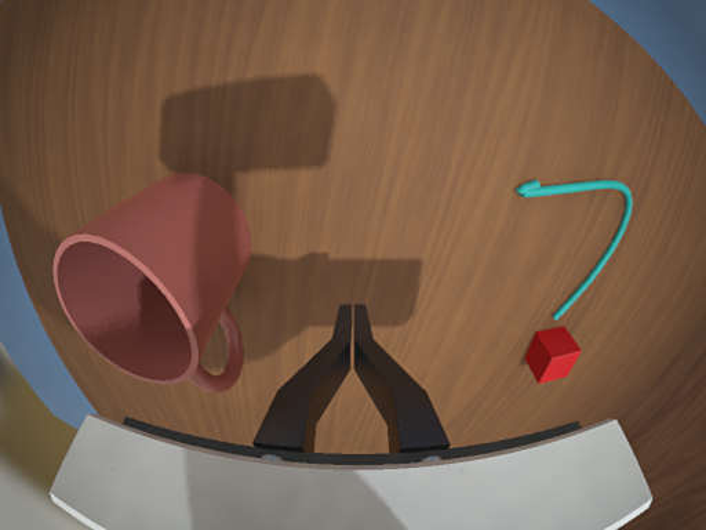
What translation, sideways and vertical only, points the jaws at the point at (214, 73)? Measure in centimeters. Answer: left: 7.1 cm / up: 10.1 cm
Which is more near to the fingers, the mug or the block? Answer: the mug
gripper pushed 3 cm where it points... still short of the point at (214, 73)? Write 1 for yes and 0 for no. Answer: 1
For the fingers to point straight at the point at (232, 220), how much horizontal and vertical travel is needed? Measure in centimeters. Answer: left: 6.3 cm / up: 2.3 cm
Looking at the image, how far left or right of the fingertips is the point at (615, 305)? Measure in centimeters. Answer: right: 25.4 cm
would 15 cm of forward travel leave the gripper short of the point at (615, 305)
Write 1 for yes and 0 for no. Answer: 0
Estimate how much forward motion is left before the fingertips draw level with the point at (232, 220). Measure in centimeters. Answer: roughly 4.9 cm
